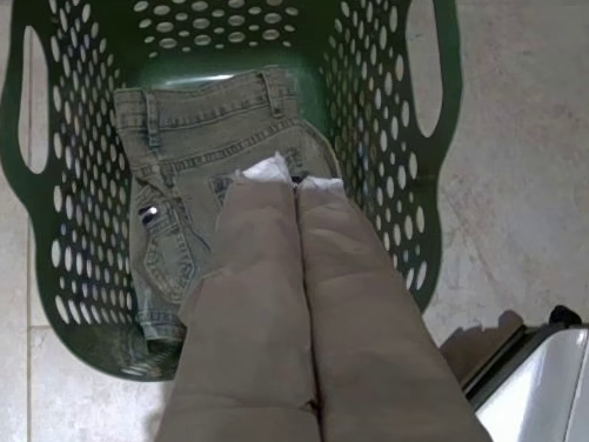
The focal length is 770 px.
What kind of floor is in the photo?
A light tiled floor
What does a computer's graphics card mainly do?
It mainly produces the images shown on the screen.
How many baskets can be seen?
There is one basket.
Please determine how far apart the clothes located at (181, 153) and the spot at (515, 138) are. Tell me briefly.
Straight line: 36.7 centimetres.
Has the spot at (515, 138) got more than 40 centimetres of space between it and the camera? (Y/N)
Y
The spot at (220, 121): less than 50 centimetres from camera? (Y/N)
N
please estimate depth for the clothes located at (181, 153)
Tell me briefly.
Roughly 73.8 centimetres.
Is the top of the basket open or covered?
The top of the basket is open.
